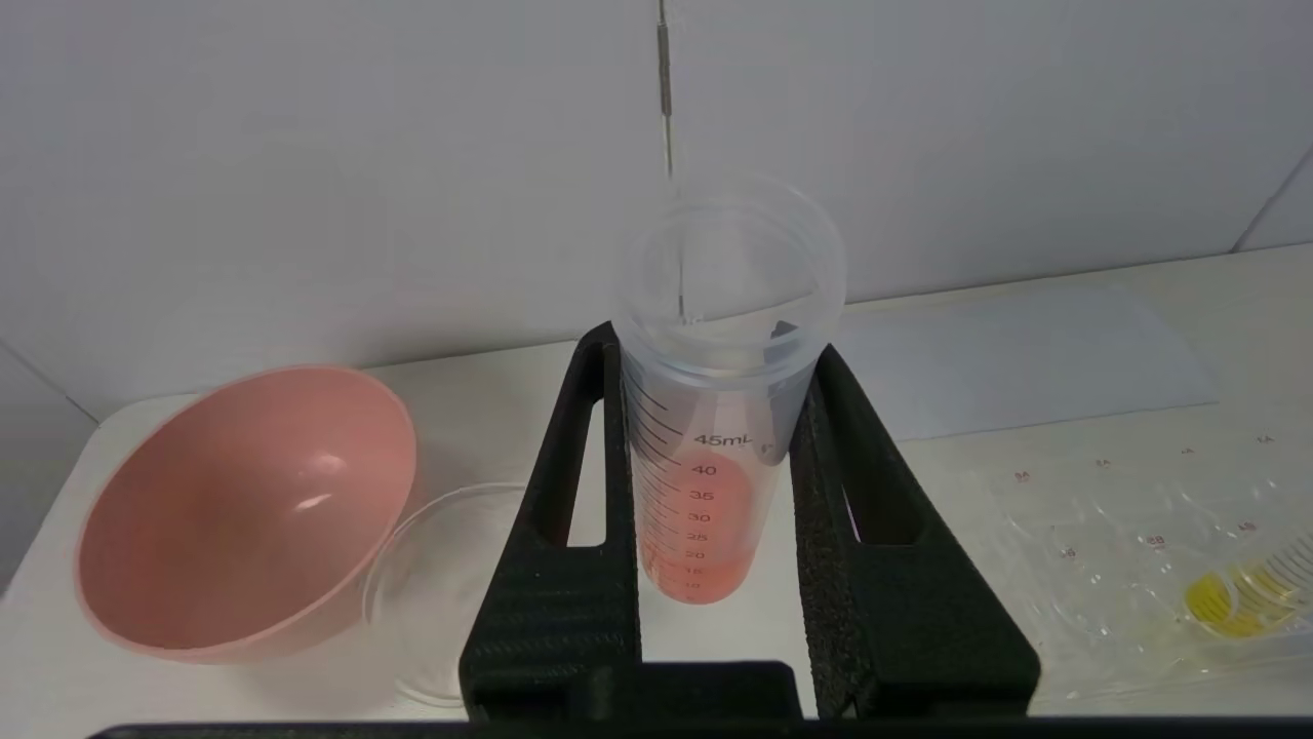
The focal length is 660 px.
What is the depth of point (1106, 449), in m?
0.368
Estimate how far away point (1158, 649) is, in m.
0.299
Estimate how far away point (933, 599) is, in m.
0.070
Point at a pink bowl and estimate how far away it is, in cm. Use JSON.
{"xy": [248, 506], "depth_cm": 35.9}
